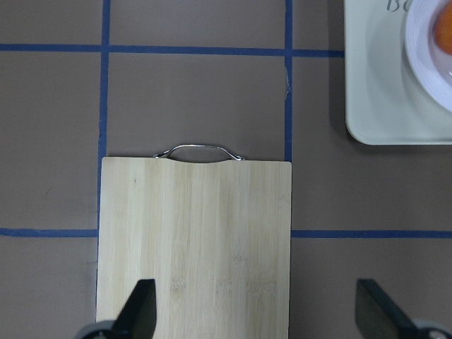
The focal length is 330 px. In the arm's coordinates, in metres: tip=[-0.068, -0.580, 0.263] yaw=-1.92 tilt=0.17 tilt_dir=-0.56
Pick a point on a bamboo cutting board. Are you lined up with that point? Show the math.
Bamboo cutting board: pixel (203, 229)
Going straight down, the gripper lands at: (232, 226)
Gap right in the picture ≈ -0.038 m
Gap up in the picture ≈ -0.002 m
Picture right, in the arm's axes = (cos(yaw), sin(yaw)) = (cos(-1.92), sin(-1.92)) = (-0.342, -0.940)
Picture up, in the arm's axes = (-sin(yaw), cos(yaw)) = (0.940, -0.342)
Move = gap right · picture right + gap up · picture up = -0.038 · (-0.342, -0.940) + (-0.002) · (0.940, -0.342) = (0.011, 0.036) m
New position = tip + move = (-0.068, -0.580) + (0.011, 0.036) = (-0.057, -0.544) m
Length of the move = √(0.011² + 0.036²) = 0.038 m
Lined up (within 0.02 m)? 0.038 ≥ 0.02, so no
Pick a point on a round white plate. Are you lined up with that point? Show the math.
Round white plate: pixel (431, 63)
Going straight down, the gripper lands at: (232, 226)
Gap right in the picture ≈ 0.269 m
Gap up in the picture ≈ 0.208 m
Picture right, in the arm's axes = (cos(yaw), sin(yaw)) = (cos(-1.92), sin(-1.92)) = (-0.342, -0.940)
Picture up, in the arm's axes = (-sin(yaw), cos(yaw)) = (0.940, -0.342)
Move = gap right · picture right + gap up · picture up = 0.269 · (-0.342, -0.940) + 0.208 · (0.940, -0.342) = (0.104, -0.324) m
New position = tip + move = (-0.068, -0.580) + (0.104, -0.324) = (0.036, -0.904) m
Length of the move = √(0.104² + (-0.324)²) = 0.340 m
Lined up (within 0.02 m)? 0.340 ≥ 0.02, so no
